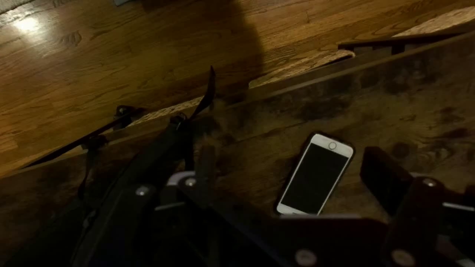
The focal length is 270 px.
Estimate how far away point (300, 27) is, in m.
1.058
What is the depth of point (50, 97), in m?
1.174
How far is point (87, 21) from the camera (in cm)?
108.1
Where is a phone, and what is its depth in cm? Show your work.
Location: (315, 174)
Endpoints: (293, 169), (333, 189)
Apparent size = sqrt((333 - 293)^2 + (189 - 169)^2) = 45 px
True size: about 6.8 cm
Distance from the camera = focal length * true size / apparent size = 270 * 6.8 / 45 = 40.8 cm
